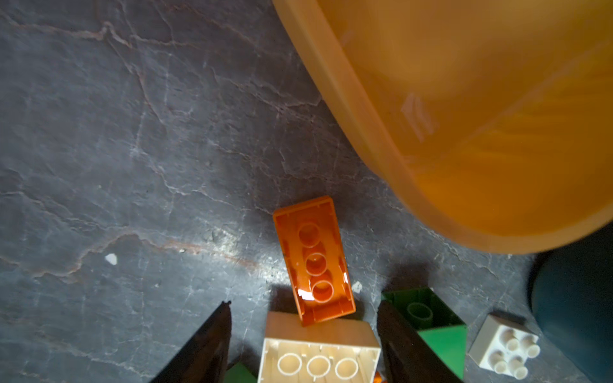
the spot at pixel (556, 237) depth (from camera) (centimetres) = 6.5
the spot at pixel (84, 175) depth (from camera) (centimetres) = 11.1
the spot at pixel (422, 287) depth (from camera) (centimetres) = 14.1
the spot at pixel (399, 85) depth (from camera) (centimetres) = 11.3
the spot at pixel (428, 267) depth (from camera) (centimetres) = 13.9
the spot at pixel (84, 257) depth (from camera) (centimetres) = 11.8
